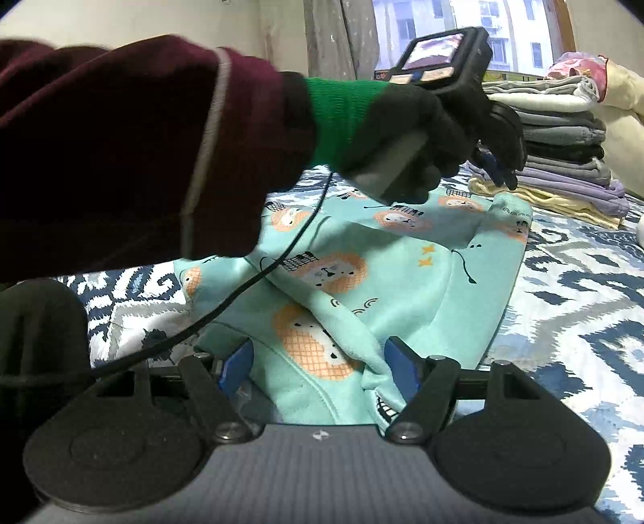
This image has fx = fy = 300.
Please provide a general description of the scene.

A person's arm in a dark maroon sleeve and a work glove extends over a light-coloured garment with cartoon animal prints, holding a black device with a small screen. A stack of folded fabric items stands to the right, and a window with a curtain is visible in the background. Black gripper jaws with blue parts occupy the foreground.

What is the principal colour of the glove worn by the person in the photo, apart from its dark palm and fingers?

Apart from its dark portions, the glove is green.

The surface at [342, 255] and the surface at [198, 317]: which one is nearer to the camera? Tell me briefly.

The surface at [198, 317] is nearer.

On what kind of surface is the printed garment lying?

The garment is lying on a patterned fabric covering in blue, white and grey.

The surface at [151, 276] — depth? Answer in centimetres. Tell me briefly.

Maybe 28.1 centimeters.

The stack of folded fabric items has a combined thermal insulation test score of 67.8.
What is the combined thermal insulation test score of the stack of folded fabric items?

The combined thermal insulation test score of the stack is 67.8.

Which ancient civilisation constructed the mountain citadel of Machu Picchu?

Machu Picchu was constructed by the Inca civilisation.

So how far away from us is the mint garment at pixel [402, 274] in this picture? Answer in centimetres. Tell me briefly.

The camera is 20.6 centimeters from the mint garment at pixel [402, 274].

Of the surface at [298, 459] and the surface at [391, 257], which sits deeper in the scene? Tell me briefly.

I'd go with the surface at [391, 257].

